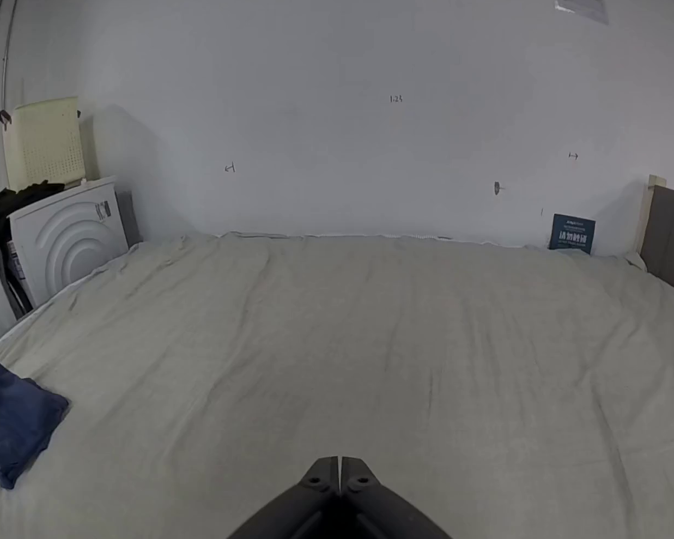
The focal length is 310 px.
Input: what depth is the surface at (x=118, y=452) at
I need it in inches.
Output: Roughly 10.3 inches
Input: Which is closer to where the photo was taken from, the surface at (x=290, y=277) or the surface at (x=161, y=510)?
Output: The surface at (x=161, y=510)
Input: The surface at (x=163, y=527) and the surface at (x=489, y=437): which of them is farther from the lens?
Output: The surface at (x=489, y=437)
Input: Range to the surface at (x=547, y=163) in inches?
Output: Roughly 33.5 inches
